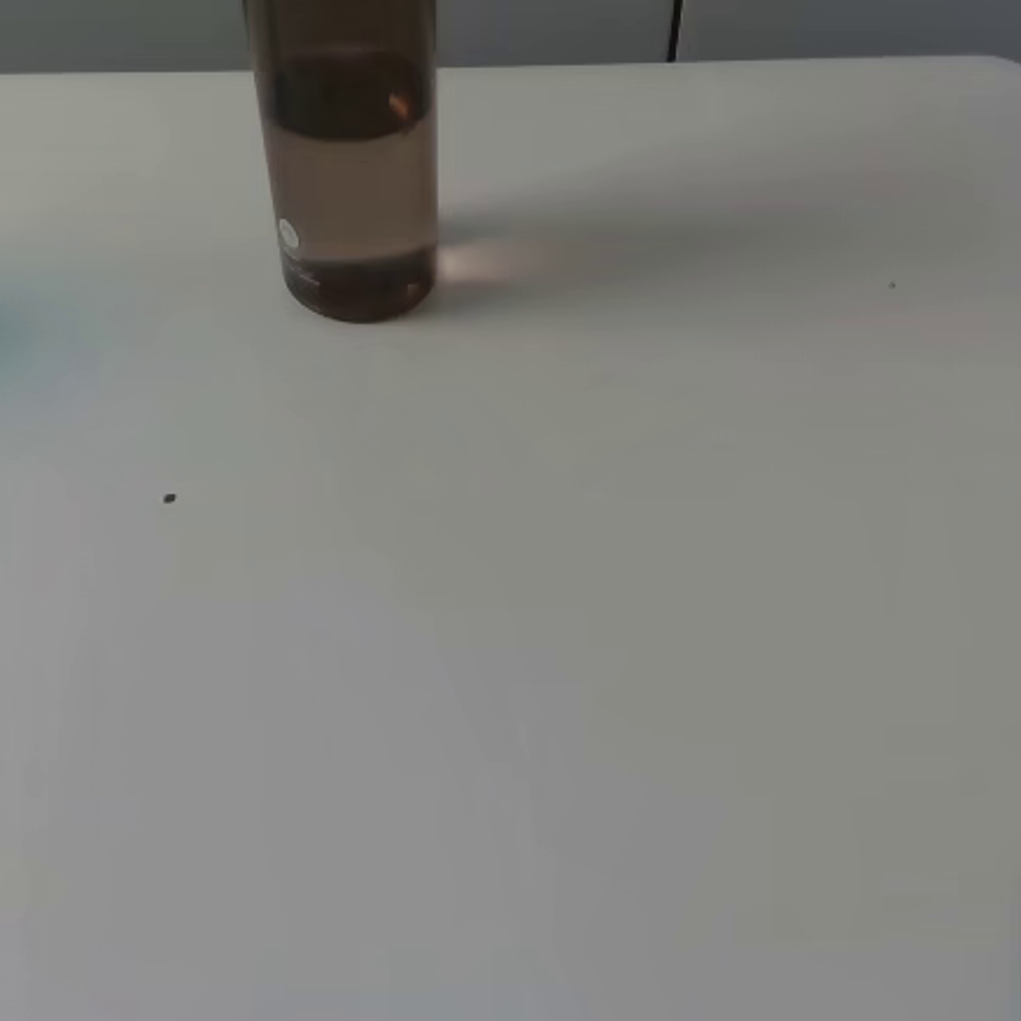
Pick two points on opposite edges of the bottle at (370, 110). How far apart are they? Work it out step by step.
Physical size: about 6.2 cm
Edges: (259, 112), (434, 110)
Size in pixels = sqrt((434 - 259)^2 + (112 - 110)^2) = 175 px
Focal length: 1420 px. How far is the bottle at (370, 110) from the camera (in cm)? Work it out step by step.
Distance = focal length * physical size / size in pixels = 1420 * 6.2 / 175 = 50.3 cm
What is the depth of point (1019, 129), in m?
0.649
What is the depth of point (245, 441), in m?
0.516
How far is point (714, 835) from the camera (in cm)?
41.2
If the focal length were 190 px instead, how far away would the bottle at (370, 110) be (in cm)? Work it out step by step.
Distance = focal length * physical size / size in pixels = 190 * 6.2 / 175 = 6.7 cm
